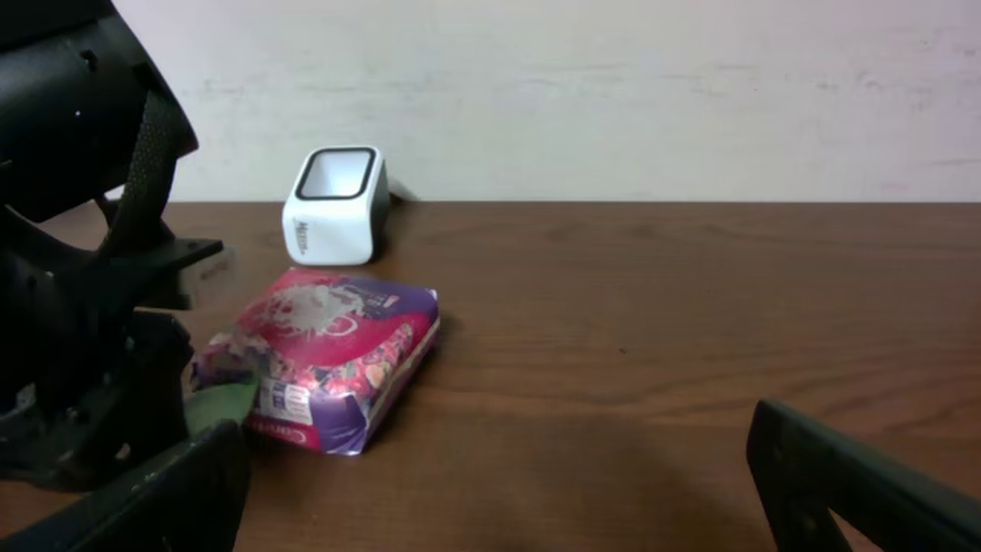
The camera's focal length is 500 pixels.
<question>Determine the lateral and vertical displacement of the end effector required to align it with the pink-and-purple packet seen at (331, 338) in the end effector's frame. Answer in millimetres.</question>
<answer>The in-plane displacement from the gripper axis to the pink-and-purple packet seen at (331, 338) amounts to 95mm left and 90mm down.</answer>
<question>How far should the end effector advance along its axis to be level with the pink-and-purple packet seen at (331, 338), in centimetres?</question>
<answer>18.6cm ahead.</answer>
